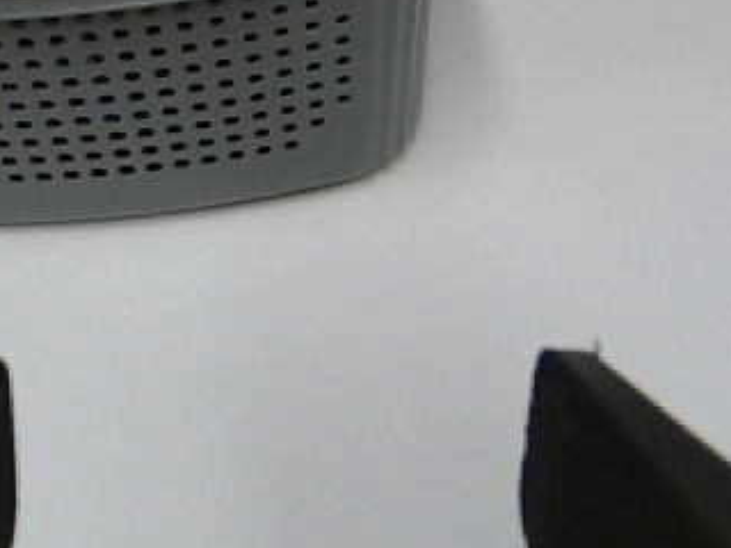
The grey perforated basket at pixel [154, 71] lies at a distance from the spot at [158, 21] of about 2.5 cm.
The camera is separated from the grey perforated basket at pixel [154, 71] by 36.4 cm.
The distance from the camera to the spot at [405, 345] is 41.0 cm.
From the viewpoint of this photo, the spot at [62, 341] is 41.1 cm away.
